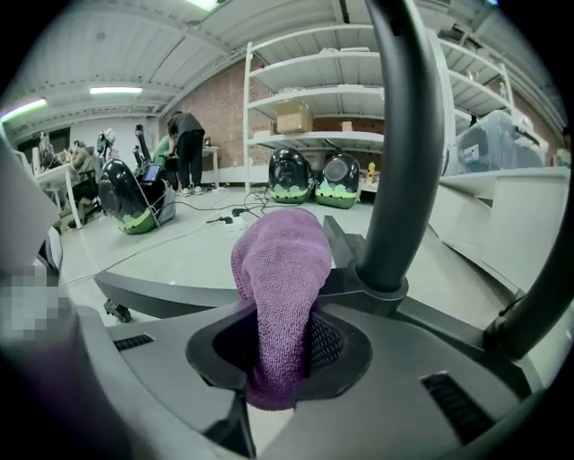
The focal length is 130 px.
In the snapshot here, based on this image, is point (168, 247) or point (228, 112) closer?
point (168, 247)

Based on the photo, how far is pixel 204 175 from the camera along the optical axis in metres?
2.66

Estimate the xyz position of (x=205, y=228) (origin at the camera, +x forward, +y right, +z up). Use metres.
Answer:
(0.595, -0.371, 0.008)

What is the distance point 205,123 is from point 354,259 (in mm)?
3563

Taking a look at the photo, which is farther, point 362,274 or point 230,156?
point 230,156

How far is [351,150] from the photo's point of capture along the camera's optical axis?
4.733 ft

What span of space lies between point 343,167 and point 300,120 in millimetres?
548

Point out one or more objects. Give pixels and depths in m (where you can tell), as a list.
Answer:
- upright pole (404, 135)
- purple terry cloth (282, 261): 0.089 m

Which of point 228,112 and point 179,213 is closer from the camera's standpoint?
point 179,213

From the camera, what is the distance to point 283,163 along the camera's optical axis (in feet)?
2.92

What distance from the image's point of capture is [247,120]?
124.6cm

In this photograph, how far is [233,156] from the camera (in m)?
2.24

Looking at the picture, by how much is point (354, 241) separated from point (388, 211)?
0.11m

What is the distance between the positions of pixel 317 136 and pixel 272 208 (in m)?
0.80

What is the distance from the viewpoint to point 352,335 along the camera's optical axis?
0.160 feet

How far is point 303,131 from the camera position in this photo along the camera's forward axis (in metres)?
1.05

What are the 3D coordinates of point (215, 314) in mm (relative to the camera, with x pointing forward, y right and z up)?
(66, -39, -49)

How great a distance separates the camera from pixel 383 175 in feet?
0.30
